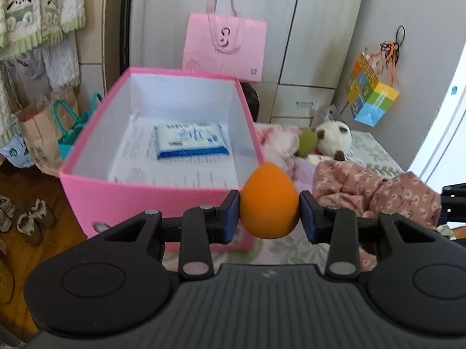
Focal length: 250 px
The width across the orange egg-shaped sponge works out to 3.1 cm.
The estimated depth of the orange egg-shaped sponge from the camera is 12.9 cm.
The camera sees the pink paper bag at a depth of 91.4 cm.
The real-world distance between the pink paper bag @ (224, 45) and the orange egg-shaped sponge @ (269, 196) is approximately 89.2 cm.
